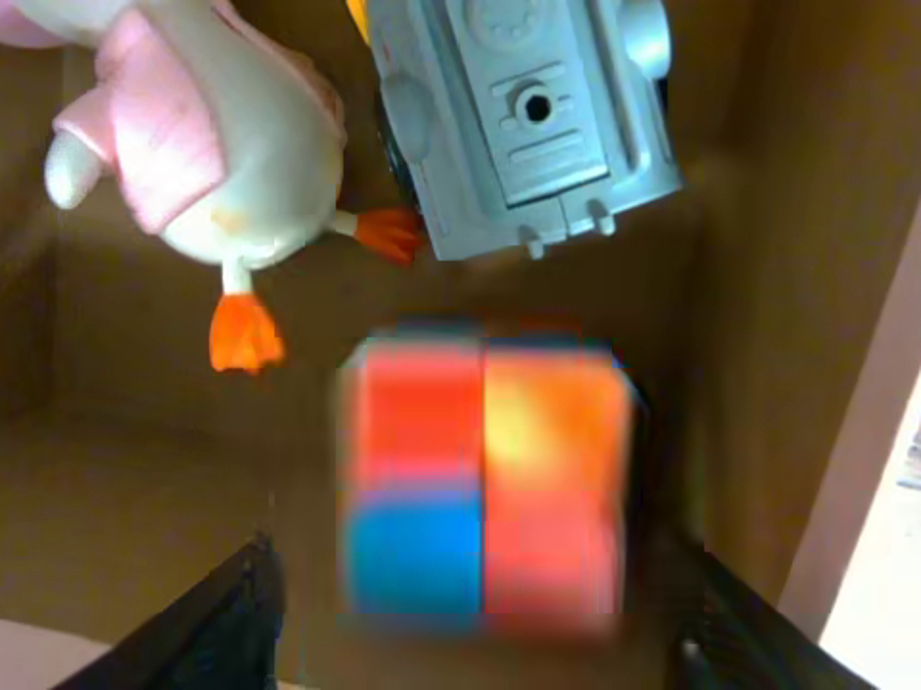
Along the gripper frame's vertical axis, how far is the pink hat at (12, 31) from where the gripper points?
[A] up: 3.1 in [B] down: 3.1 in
[A]
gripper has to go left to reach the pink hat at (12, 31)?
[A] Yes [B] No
[A]
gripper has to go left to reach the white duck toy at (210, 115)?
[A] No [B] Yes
[B]
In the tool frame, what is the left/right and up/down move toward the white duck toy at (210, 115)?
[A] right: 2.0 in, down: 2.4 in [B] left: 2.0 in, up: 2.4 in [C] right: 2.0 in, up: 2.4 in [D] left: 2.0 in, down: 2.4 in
[B]
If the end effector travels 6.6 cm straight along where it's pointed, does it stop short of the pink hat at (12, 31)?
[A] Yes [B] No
[A]
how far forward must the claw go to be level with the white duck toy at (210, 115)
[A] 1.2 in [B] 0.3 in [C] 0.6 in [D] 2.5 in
[D]
